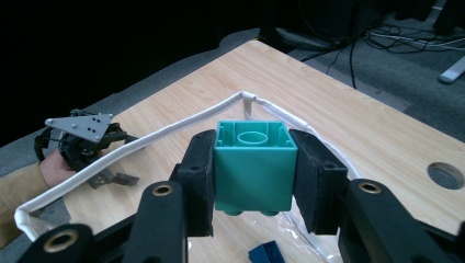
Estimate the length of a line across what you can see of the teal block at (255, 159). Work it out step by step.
True size ≈ 3.8 cm
Endpoints: (255, 121), (255, 210)
Apparent size = 210 − 121 = 89 px
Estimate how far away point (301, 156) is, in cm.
8.2
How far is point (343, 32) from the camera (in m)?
1.56
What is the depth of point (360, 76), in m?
1.50
